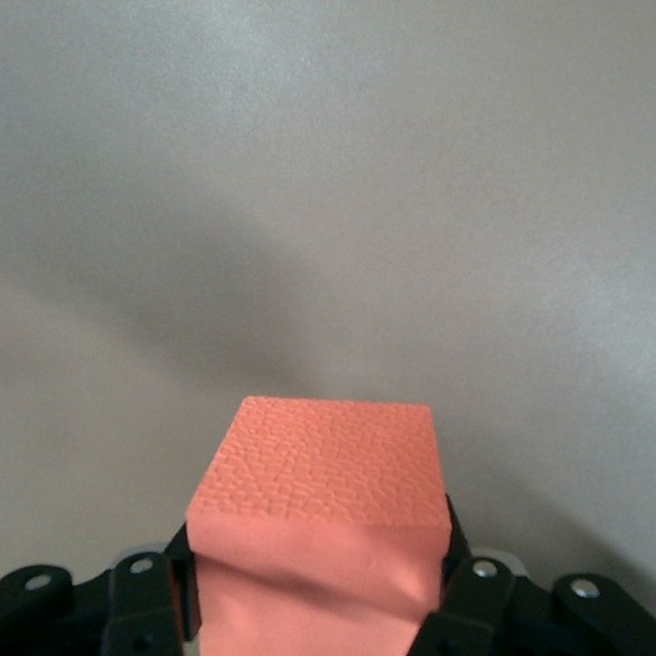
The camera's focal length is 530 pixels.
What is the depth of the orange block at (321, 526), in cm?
12.3
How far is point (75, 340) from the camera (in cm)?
29.8
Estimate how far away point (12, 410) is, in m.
0.312
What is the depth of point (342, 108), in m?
0.260
